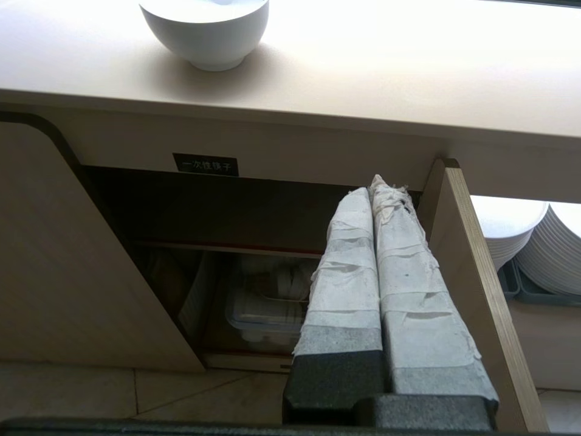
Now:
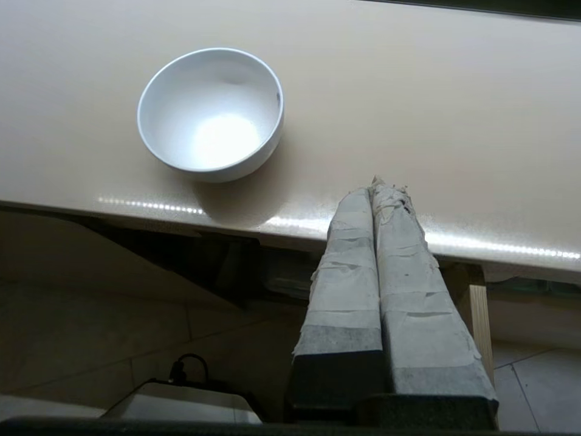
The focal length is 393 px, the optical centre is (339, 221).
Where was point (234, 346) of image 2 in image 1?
[189, 416]
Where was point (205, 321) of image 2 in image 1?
[156, 389]
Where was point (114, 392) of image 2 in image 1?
out of view
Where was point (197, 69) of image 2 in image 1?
out of view
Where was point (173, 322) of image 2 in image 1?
[118, 393]
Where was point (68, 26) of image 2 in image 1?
out of view
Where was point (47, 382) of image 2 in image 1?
out of view
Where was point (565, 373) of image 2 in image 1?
[555, 419]
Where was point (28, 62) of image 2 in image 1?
out of view
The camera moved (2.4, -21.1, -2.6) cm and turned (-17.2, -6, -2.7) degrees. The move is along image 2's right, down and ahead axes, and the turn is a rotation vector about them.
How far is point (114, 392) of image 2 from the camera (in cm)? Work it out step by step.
In image 1: out of view, so can't triangulate
Depth ≈ 116.1 cm
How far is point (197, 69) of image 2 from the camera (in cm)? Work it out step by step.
In image 1: out of view, so can't triangulate
Depth ≈ 32.9 cm
